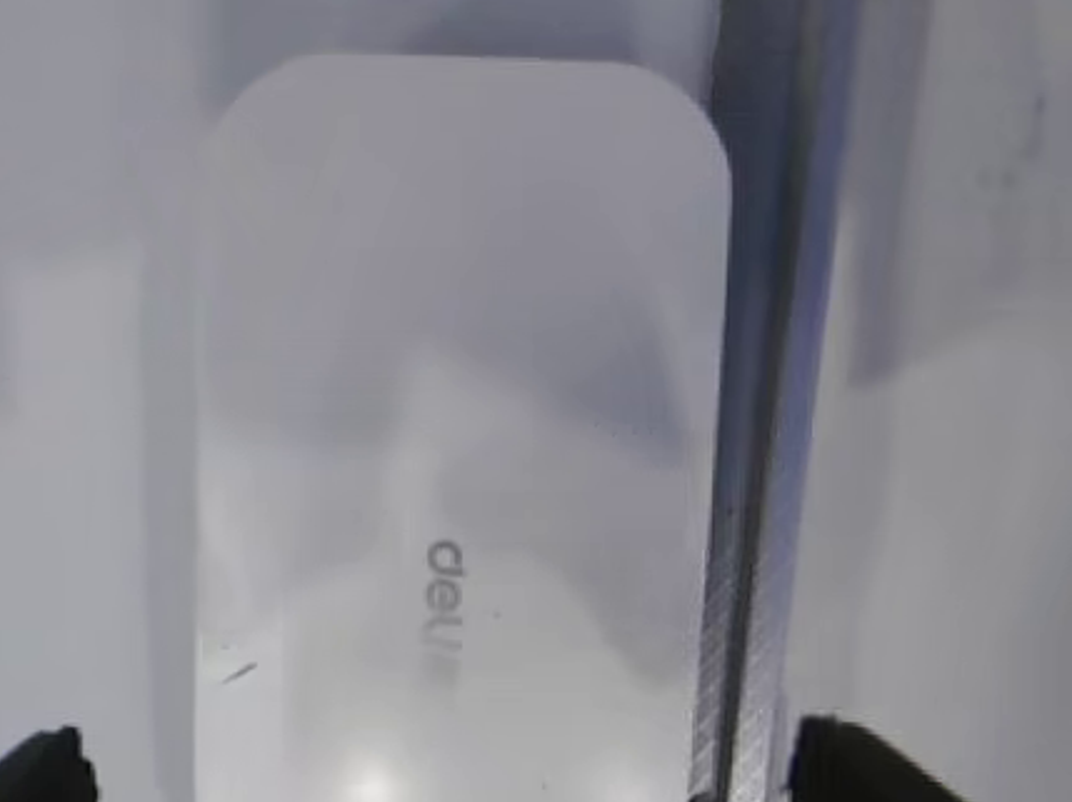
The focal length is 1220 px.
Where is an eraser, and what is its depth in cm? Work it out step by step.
Location: (456, 490)
Endpoints: (199, 560), (701, 584)
Apparent size = √((701 − 199)² + (584 − 560)²) = 503 px
True size ≈ 5.9 cm
Distance = focal length × true size / apparent size = 1220 × 5.9 / 503 = 14.3 cm
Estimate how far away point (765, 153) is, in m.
0.166
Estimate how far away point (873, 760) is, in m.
0.106
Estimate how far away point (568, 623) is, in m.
0.144
